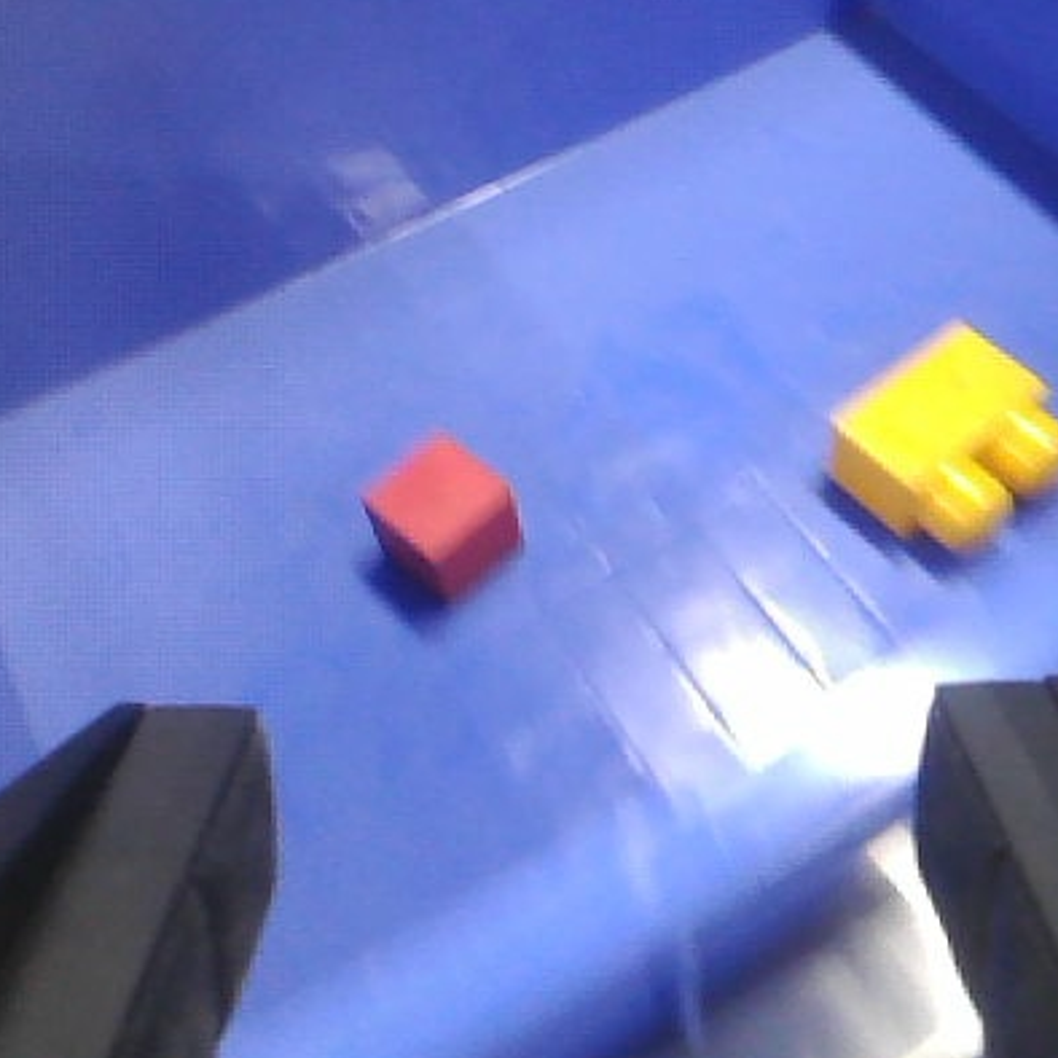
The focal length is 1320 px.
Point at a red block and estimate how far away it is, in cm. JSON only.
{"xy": [441, 511], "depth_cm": 41.4}
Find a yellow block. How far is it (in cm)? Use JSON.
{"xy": [946, 436], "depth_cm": 41.5}
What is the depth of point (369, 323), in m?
0.51
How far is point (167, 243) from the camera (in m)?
0.48
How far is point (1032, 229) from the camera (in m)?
0.50
